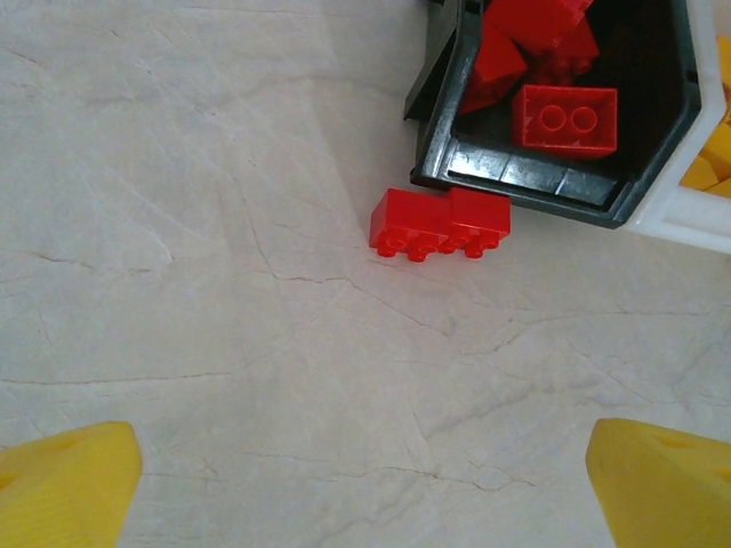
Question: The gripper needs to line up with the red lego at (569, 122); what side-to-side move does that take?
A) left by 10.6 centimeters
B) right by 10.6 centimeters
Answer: B

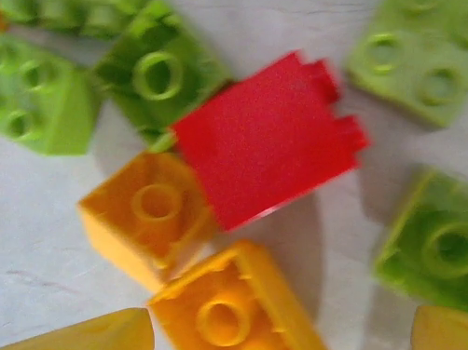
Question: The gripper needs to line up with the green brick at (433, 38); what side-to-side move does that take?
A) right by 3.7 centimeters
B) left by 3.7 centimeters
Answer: A

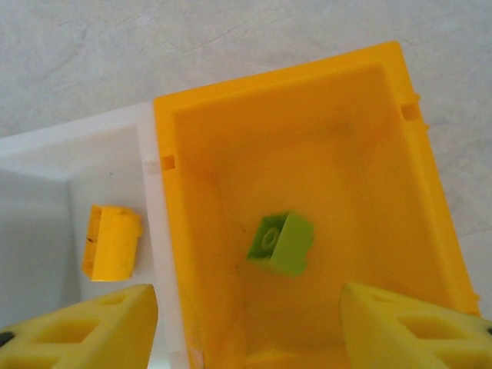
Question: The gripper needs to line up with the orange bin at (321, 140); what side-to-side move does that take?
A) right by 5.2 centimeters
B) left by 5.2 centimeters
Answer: A

